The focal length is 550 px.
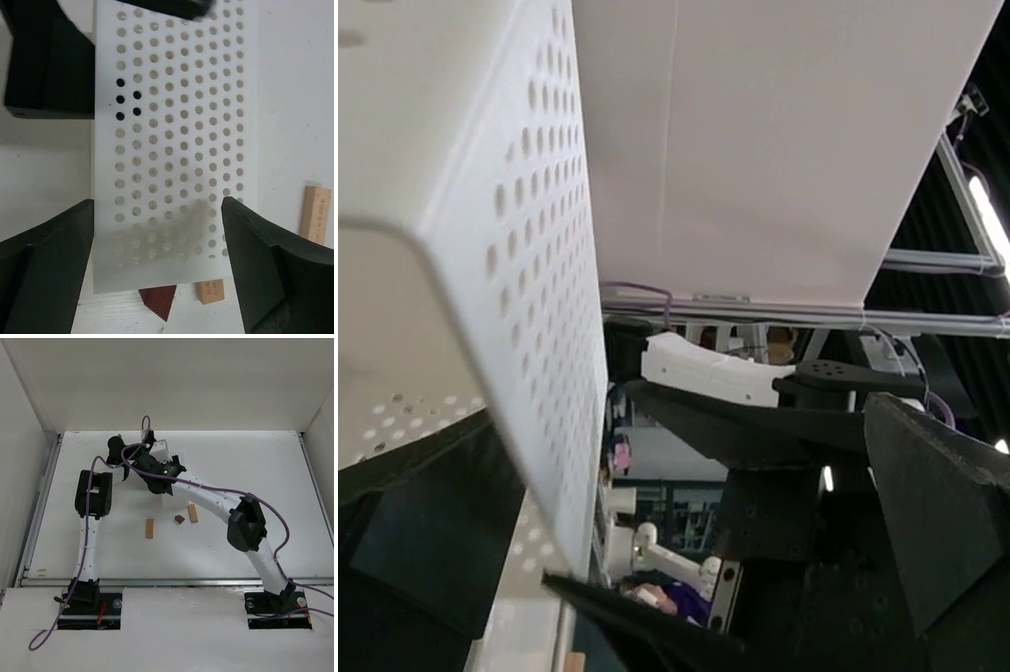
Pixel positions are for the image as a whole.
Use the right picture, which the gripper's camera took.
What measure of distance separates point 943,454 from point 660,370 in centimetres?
55.3

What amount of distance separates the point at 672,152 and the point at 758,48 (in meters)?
0.194

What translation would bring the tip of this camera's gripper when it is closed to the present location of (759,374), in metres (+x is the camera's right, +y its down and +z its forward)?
(0.085, 0.023, 0.428)

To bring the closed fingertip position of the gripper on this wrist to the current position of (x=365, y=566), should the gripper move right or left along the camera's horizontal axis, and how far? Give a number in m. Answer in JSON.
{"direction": "left", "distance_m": 0.052}

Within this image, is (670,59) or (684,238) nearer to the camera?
(670,59)

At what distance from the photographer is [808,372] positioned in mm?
540

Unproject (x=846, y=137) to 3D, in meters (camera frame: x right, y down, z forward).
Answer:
(0.261, -0.298, 0.807)

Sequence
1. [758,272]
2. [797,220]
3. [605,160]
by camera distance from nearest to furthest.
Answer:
[605,160]
[797,220]
[758,272]

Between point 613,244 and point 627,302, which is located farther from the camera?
point 627,302

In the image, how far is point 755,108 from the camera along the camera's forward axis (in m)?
0.774

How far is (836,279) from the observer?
1055 mm

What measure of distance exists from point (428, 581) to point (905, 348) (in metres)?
1.172

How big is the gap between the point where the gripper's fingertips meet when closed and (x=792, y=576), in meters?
0.126

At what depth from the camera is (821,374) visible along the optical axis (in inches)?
20.80

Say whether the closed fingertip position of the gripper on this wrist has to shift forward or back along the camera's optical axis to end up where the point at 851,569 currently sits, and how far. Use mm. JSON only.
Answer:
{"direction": "forward", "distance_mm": 59}

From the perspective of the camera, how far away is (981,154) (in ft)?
10.439

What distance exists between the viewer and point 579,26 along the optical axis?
2.266ft

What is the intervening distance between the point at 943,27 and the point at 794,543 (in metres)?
0.721

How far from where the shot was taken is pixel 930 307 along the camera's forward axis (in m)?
3.729

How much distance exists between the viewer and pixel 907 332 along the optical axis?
43.55 inches

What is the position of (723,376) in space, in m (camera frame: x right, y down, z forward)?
(0.055, 0.044, 0.595)

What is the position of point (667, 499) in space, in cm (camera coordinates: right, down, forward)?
(-6.4, 187.0, 627.2)

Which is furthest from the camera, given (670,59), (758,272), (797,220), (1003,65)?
(1003,65)

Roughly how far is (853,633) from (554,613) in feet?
2.650

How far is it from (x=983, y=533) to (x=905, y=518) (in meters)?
0.037

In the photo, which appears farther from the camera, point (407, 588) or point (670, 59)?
point (670, 59)

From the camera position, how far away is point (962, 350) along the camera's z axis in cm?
349.3
